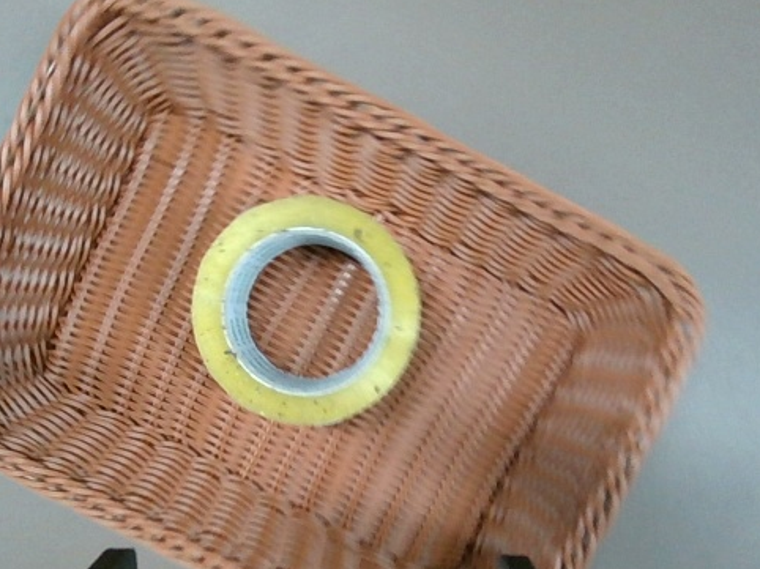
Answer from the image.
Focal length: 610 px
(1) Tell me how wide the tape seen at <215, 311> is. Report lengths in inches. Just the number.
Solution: 4.4
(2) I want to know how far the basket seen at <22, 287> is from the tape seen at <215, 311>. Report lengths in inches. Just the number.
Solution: 4.4
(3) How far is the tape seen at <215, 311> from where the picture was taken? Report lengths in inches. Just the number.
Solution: 11.7
